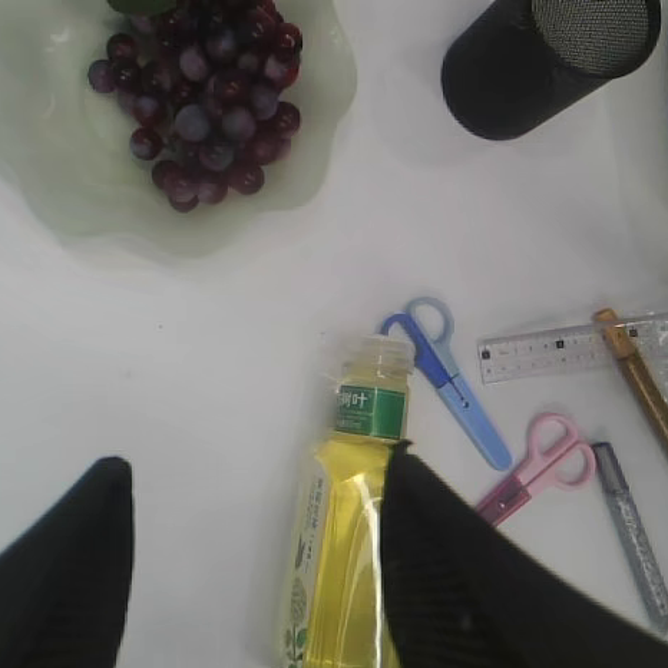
Which of the bottle seen at (336, 641) or the grape seen at (99, 70) survives longer if the picture is cropped downward from its top? -> the bottle
Is nudging the bottle seen at (336, 641) to the right in the camera frame the way to close the gap between it and the gripper? -> no
If the grape seen at (99, 70) tows the bottle seen at (336, 641) behind it, which way is the pair heading in the image, right or left? -> left
If the robot grabbed at the view's centre and missed the pale wavy plate seen at (55, 135), which way should the next attempt move, left or right? -> left
